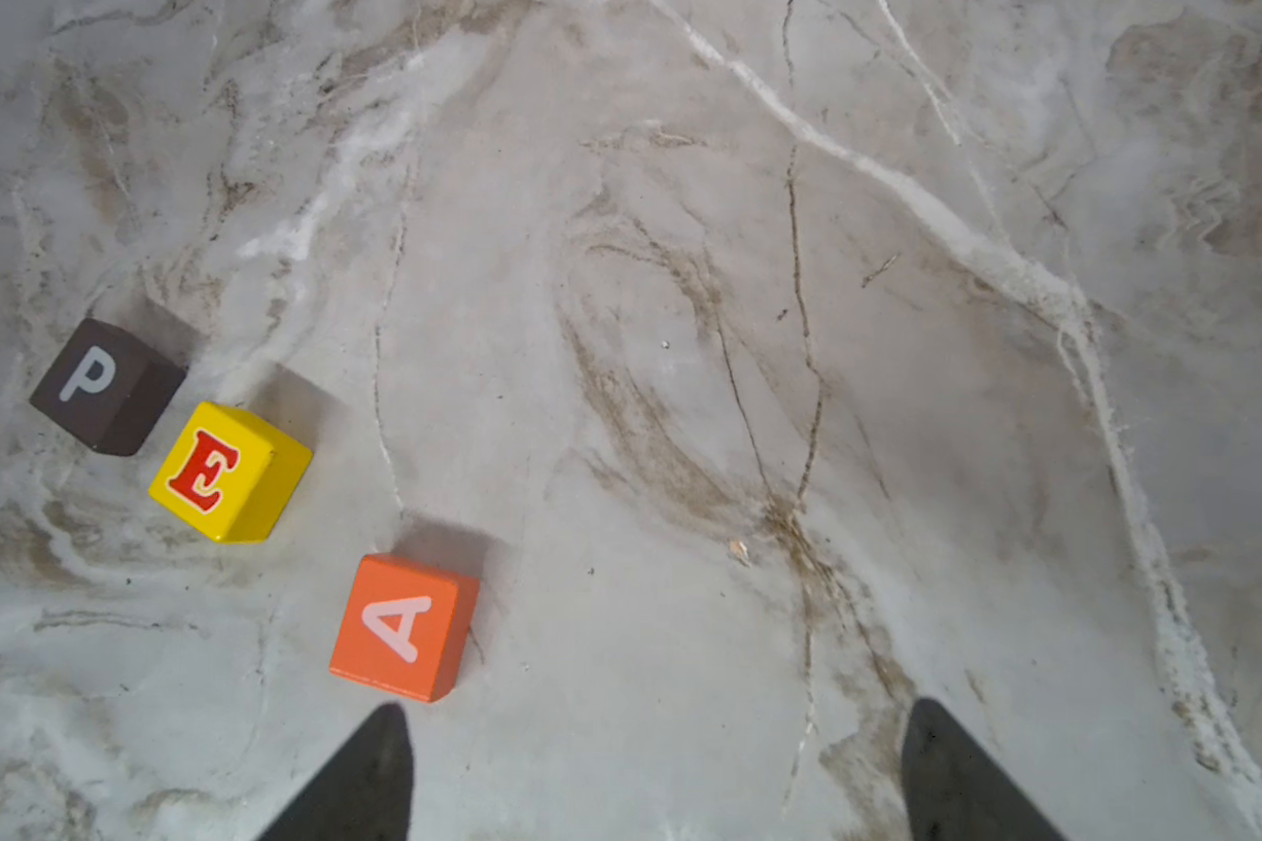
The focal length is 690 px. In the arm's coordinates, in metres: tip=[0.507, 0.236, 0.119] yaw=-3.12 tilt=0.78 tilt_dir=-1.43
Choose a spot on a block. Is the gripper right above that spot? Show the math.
Block: at (231, 475)
Going straight down, the gripper lands at: (702, 661)
Offset right in the image ≈ -0.130 m
Offset up in the image ≈ 0.045 m
Image right, in the arm's axes = (cos(yaw), sin(yaw)) = (cos(-3.12), sin(-3.12)) = (-1.000, -0.022)
Image up, in the arm's axes = (-sin(yaw), cos(yaw)) = (0.022, -1.000)
Move = offset right × image right + offset up × image up = -0.130 × (-1.000, -0.022) + 0.045 × (0.022, -1.000) = (0.131, -0.042) m
Goal = tip + move = (0.507, 0.236) + (0.131, -0.042) = (0.638, 0.194) m
Distance to move = √(0.131² + (-0.042)²) = 0.138 m
Lined up (within 0.02 m)? 0.138 ≥ 0.02, so no
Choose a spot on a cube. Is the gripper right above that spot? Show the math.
Cube: at (107, 385)
Going straight down, the gripper lands at: (702, 661)
Offset right in the image ≈ -0.178 m
Offset up in the image ≈ 0.070 m
Image right, in the arm's axes = (cos(yaw), sin(yaw)) = (cos(-3.12), sin(-3.12)) = (-1.000, -0.022)
Image up, in the arm's axes = (-sin(yaw), cos(yaw)) = (0.022, -1.000)
Move = offset right × image right + offset up × image up = -0.178 × (-1.000, -0.022) + 0.070 × (0.022, -1.000) = (0.180, -0.066) m
Goal = tip + move = (0.507, 0.236) + (0.180, -0.066) = (0.687, 0.170) m
Distance to move = √(0.180² + (-0.066)²) = 0.192 m
Lined up (within 0.02 m)? 0.192 ≥ 0.02, so no
